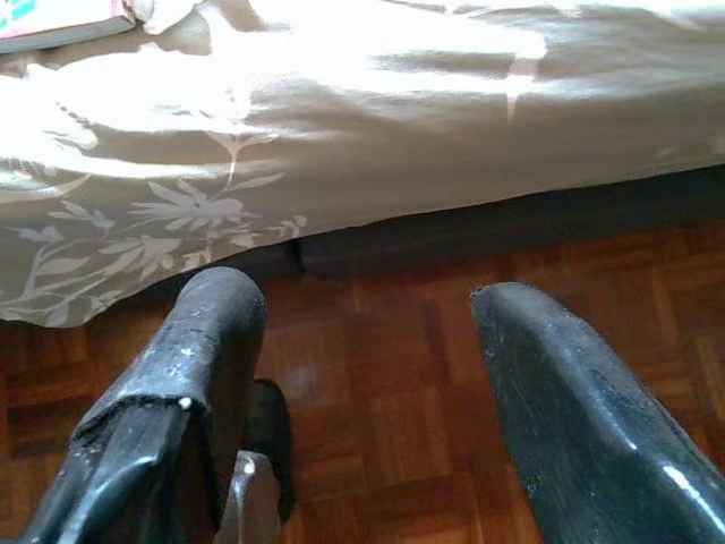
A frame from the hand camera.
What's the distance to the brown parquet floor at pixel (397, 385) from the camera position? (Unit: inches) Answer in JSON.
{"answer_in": 27.7}
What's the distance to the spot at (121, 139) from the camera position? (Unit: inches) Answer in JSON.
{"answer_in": 11.4}
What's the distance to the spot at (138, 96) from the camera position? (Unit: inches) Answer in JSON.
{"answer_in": 11.2}
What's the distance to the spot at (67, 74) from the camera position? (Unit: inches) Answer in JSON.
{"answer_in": 11.1}
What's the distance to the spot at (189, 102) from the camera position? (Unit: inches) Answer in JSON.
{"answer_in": 11.2}
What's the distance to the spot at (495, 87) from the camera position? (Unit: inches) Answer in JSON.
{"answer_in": 11.6}
